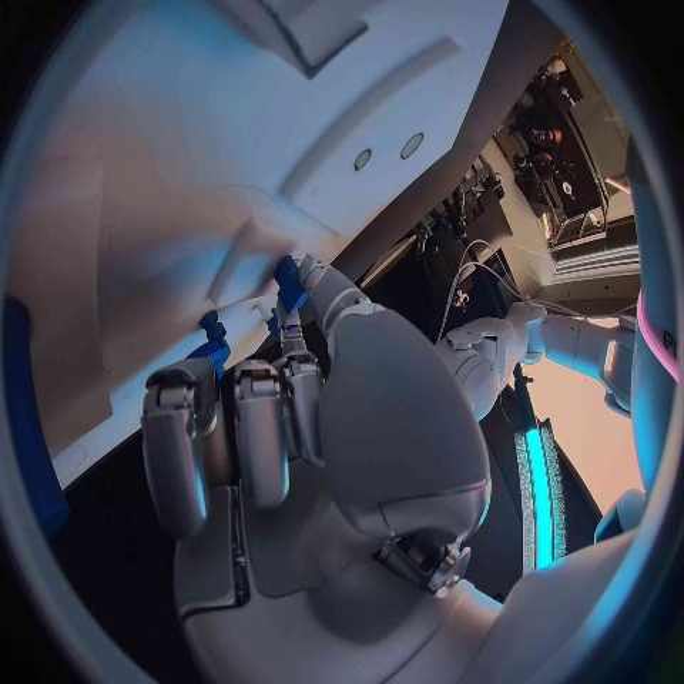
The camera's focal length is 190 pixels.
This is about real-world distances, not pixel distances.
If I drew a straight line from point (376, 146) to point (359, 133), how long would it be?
about 0.021 m
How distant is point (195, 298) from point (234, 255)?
about 0.032 m
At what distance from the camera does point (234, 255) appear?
about 0.088 m
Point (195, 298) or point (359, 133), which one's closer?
point (359, 133)
